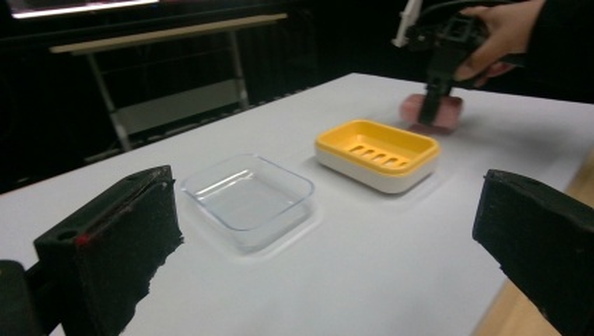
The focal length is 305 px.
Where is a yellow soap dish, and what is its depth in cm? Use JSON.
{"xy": [377, 151], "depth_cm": 38.6}
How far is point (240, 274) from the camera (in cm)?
24.8
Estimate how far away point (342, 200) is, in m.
0.323
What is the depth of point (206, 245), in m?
0.283
